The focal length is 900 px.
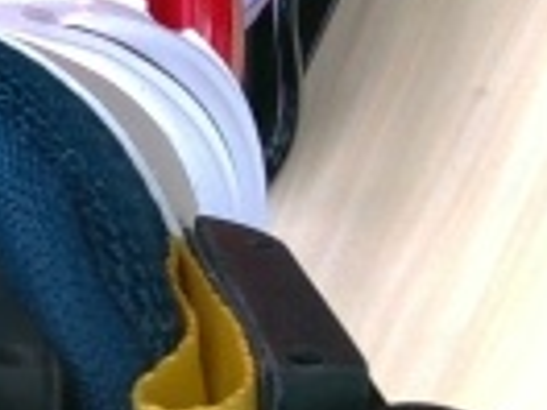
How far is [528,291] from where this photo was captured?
514 mm

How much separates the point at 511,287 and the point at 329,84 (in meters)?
0.142

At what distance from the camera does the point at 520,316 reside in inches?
20.26

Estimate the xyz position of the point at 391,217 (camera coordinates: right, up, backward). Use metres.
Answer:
(0.059, -0.007, -0.516)

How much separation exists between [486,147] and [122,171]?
17.29 inches

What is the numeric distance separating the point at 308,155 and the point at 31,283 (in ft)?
1.433

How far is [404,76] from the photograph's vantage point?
20.17 inches

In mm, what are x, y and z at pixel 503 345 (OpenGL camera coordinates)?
(115, -75, -516)

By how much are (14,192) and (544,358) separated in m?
0.466

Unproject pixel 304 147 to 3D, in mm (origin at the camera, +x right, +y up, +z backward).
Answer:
(14, 32, -518)

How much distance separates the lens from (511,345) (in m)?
0.516

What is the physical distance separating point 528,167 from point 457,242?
5.1cm

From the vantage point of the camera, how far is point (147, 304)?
0.281ft

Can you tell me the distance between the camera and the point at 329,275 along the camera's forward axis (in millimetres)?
521

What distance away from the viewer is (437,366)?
0.519 meters

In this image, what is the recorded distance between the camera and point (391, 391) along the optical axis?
1.711ft

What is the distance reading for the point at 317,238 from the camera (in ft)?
1.706
